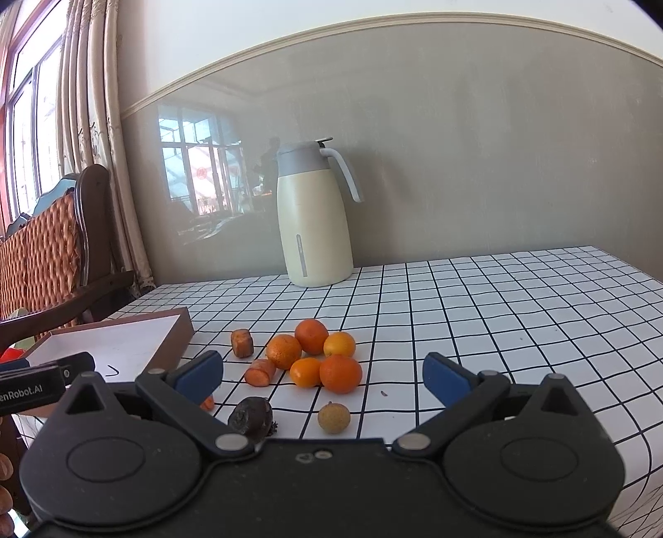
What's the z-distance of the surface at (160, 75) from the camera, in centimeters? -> 66 centimeters
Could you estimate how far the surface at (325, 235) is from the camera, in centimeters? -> 56 centimeters
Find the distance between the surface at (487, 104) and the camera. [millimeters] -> 513 millimeters
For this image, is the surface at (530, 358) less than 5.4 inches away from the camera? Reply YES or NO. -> NO
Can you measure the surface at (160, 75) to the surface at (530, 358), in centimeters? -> 105 centimeters
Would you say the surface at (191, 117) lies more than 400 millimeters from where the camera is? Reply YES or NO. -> YES
